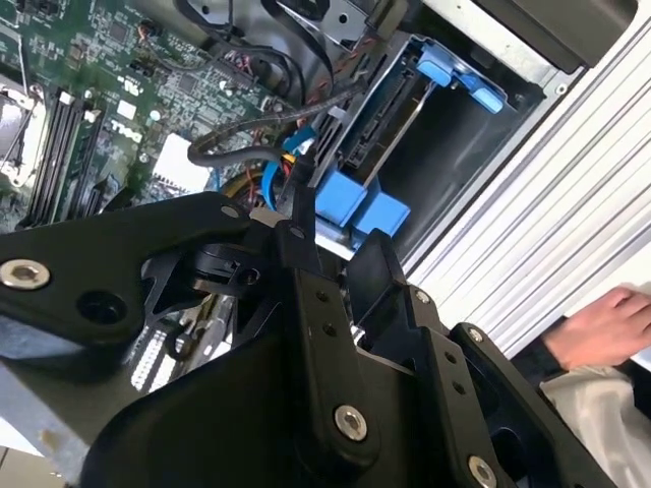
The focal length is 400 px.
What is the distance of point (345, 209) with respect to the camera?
0.222 metres

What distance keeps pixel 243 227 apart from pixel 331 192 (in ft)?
0.369

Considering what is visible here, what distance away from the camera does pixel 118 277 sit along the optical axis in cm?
7.5

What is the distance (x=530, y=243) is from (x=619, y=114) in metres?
0.138

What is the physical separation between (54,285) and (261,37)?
300 mm

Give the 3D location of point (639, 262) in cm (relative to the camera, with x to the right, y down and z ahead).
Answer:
(40.2, 2.6, 50.8)

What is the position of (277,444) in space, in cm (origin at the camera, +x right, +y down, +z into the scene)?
(-0.8, 3.4, 6.6)

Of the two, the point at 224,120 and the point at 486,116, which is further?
the point at 224,120

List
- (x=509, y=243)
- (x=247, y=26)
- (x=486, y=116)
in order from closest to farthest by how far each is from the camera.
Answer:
(x=486, y=116) → (x=247, y=26) → (x=509, y=243)

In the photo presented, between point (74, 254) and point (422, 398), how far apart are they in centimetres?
7.7

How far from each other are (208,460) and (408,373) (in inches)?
2.04

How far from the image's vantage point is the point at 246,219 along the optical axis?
114 millimetres

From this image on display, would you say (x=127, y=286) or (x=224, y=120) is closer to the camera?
(x=127, y=286)

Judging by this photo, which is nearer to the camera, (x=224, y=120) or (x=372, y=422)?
(x=372, y=422)

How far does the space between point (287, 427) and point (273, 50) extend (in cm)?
30.3

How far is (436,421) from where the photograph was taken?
0.079 metres

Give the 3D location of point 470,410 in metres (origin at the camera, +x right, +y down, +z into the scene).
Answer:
(0.031, 0.035, 0.084)

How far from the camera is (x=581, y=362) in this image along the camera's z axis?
24.47 inches

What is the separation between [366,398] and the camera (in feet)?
0.240

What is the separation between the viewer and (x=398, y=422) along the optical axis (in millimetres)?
80

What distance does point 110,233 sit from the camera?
0.084m

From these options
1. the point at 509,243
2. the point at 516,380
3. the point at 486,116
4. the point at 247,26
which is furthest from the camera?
the point at 509,243

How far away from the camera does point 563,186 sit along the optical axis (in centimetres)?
37.7
